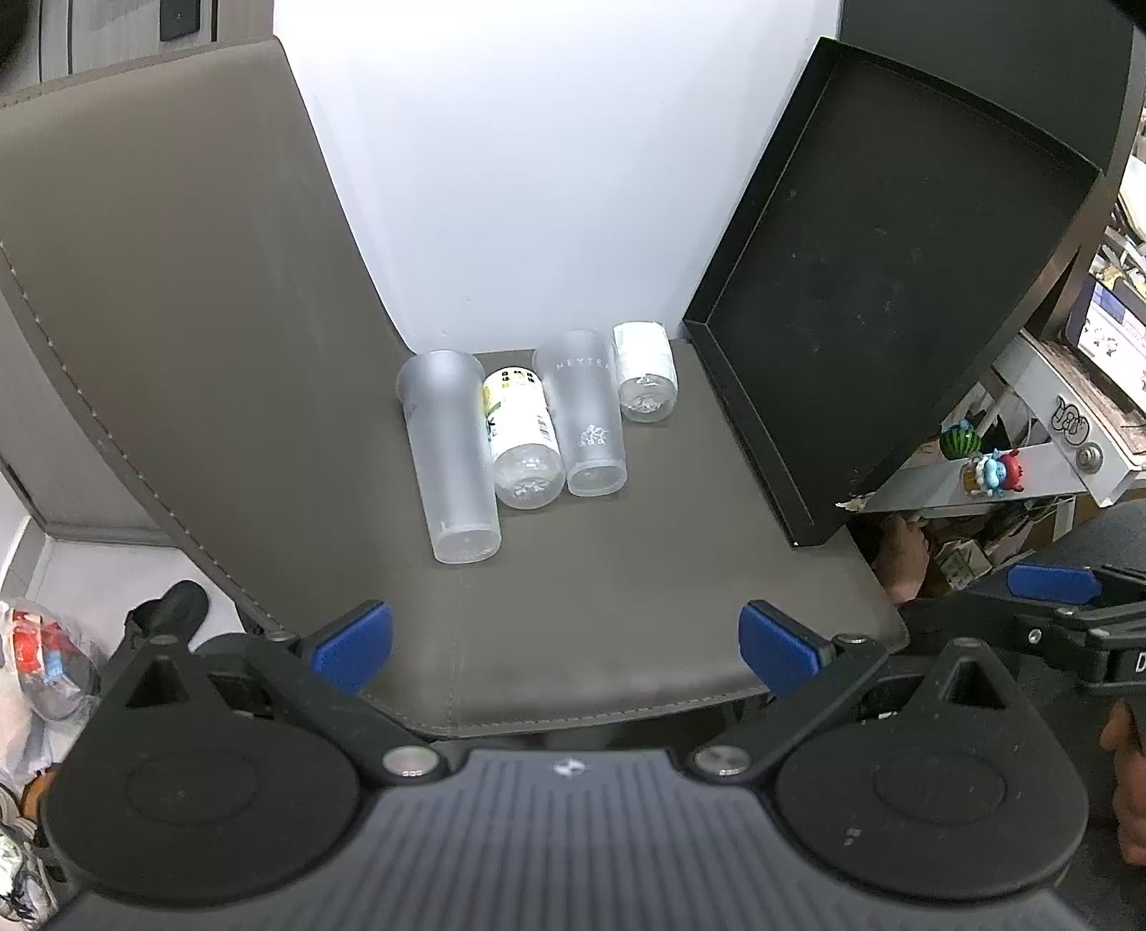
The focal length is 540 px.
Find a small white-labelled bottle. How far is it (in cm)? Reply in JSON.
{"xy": [644, 373], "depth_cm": 47.5}
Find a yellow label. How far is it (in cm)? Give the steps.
Pixel: (518, 437)
Endpoints: (486, 417), (545, 407)
Size in pixels = sqrt((545 - 486)^2 + (417 - 407)^2) = 60 px
Actual size ≈ 5.1 cm
Distance from the camera = focal length * actual size / size in pixels = 540 * 5.1 / 60 = 45.9 cm
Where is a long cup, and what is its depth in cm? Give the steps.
Pixel: (450, 450)
Endpoints: (413, 461), (492, 452)
Size in pixels = sqrt((492 - 413)^2 + (461 - 452)^2) = 80 px
Actual size ≈ 6.5 cm
Distance from the camera = focal length * actual size / size in pixels = 540 * 6.5 / 80 = 43.9 cm
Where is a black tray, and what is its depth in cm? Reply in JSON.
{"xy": [881, 280], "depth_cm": 33.8}
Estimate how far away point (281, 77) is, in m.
0.290
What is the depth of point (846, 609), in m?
0.402
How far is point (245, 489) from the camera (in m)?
0.217
